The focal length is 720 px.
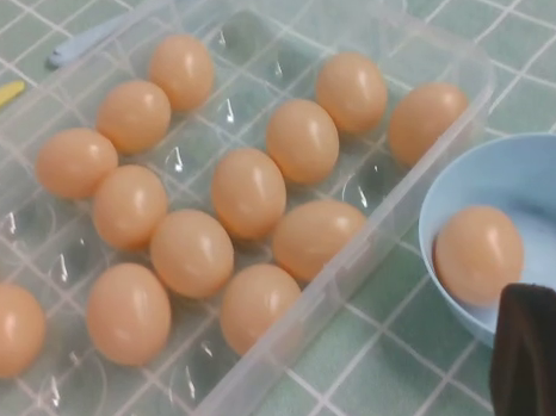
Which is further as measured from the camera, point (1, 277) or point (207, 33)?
point (207, 33)

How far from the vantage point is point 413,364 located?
36.2 cm

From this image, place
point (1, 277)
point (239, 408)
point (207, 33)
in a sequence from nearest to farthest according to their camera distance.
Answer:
point (239, 408) < point (1, 277) < point (207, 33)

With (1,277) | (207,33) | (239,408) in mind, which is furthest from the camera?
(207,33)

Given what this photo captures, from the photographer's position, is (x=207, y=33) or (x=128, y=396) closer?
(x=128, y=396)

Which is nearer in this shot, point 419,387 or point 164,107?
point 419,387

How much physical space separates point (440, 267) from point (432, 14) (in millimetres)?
220

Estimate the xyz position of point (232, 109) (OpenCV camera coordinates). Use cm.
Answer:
(-3.0, -6.5, 46.9)

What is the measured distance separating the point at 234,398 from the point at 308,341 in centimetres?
6.0

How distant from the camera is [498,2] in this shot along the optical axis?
0.500m

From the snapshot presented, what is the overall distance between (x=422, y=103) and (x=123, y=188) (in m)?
0.171

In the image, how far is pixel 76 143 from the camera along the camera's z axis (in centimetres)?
41.2

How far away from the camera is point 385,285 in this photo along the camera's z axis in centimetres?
38.9

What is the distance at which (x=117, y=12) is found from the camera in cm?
54.9

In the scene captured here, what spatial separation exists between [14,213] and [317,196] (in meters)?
0.186

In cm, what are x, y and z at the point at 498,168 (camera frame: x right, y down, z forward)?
(11.6, -2.1, 38.4)

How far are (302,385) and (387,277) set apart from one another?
0.075 metres

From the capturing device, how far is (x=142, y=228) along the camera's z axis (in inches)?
15.49

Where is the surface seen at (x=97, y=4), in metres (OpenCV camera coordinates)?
(-0.140, -0.158, 0.558)

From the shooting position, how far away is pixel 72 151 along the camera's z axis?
1.342 ft

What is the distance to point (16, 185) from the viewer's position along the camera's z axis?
0.451 meters

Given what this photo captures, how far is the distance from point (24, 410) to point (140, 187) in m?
0.128

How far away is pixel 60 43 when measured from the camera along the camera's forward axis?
1.761ft
